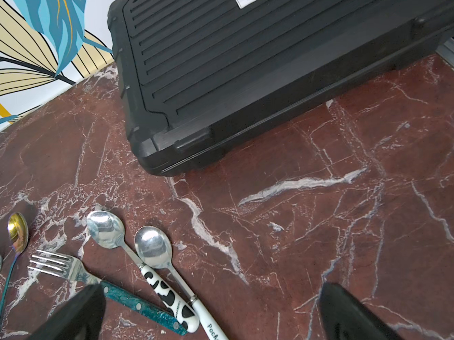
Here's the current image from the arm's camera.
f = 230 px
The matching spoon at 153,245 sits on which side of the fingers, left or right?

Left.

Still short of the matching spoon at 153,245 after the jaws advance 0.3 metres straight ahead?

Nope.

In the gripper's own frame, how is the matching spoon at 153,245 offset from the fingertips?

Left: 0.064 metres, down: 0.099 metres and forward: 0.124 metres.

